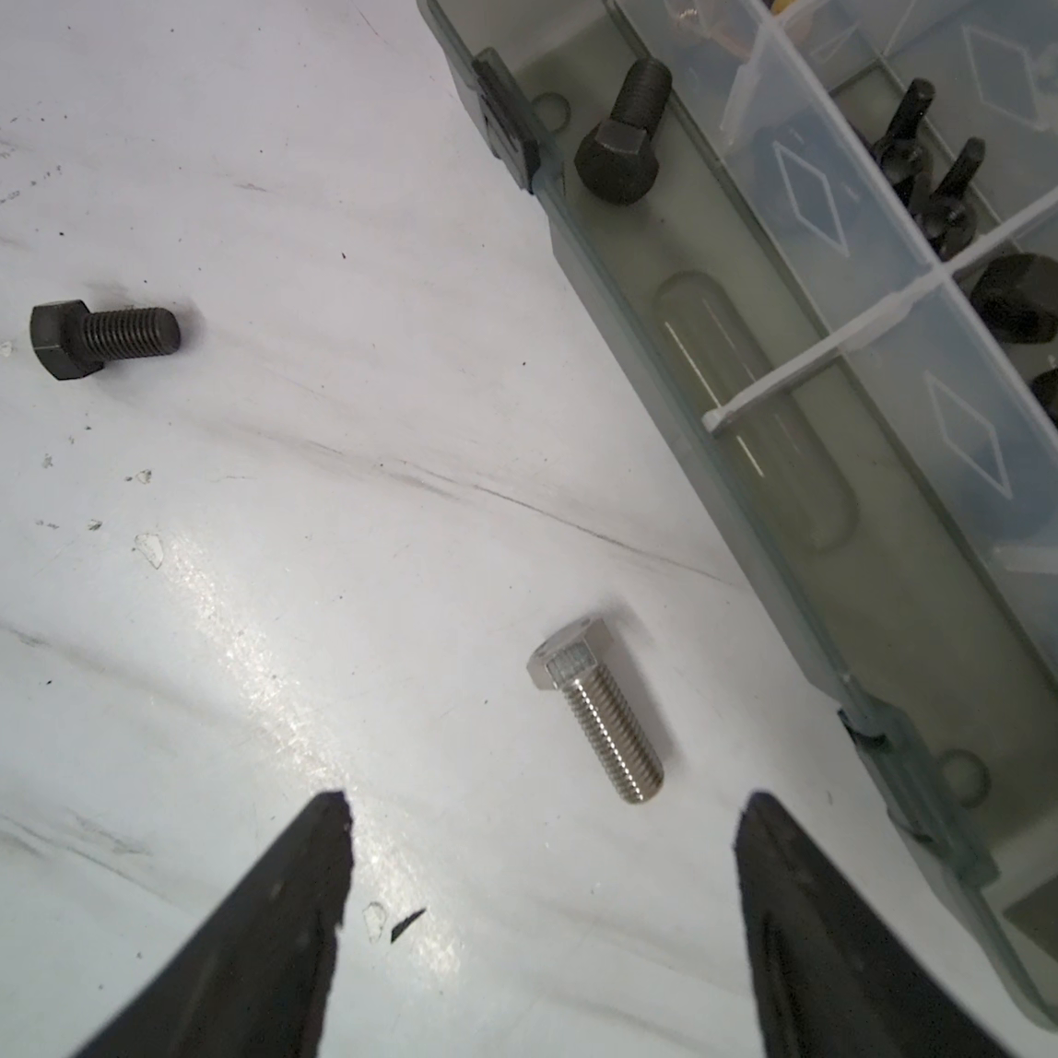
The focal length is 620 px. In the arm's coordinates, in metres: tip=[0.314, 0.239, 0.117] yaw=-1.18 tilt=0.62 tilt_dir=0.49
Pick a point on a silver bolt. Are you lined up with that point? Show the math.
Silver bolt: pixel (598, 722)
Spot straight below the gripper: (569, 713)
Offset right in the picture ≈ 0.009 m
Offset up in the picture ≈ 0.001 m
Picture right, in the arm's axes = (cos(yaw), sin(yaw)) = (cos(-1.18), sin(-1.18)) = (0.381, -0.925)
Picture up, in the arm's axes = (-sin(yaw), cos(yaw)) = (0.925, 0.381)
Move = offset right × picture right + offset up × picture up = 0.009 × (0.381, -0.925) + 0.001 × (0.925, 0.381) = (0.004, -0.008) m
Target = tip + move = (0.314, 0.239) + (0.004, -0.008) = (0.318, 0.231) m
Distance to move = √(0.004² + (-0.008)²) = 0.009 m
Lined up (within 0.02 m)? 0.009 < 0.02, so yes
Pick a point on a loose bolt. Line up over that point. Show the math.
Loose bolt: pixel (100, 335)
Spot straight below the gripper: (569, 713)
Offset right in the picture ≈ -0.158 m
Offset up in the picture ≈ 0.115 m
Picture right, in the arm's axes = (cos(yaw), sin(yaw)) = (cos(-1.18), sin(-1.18)) = (0.381, -0.925)
Picture up, in the arm's axes = (-sin(yaw), cos(yaw)) = (0.925, 0.381)
Move = offset right × picture right + offset up × picture up = -0.158 × (0.381, -0.925) + 0.115 × (0.925, 0.381) = (0.046, 0.190) m
Target = tip + move = (0.314, 0.239) + (0.046, 0.190) = (0.360, 0.429) m
Distance to move = √(0.046² + 0.190²) = 0.195 m
Already lined up (within 0.02 m)? 0.195 ≥ 0.02, so no
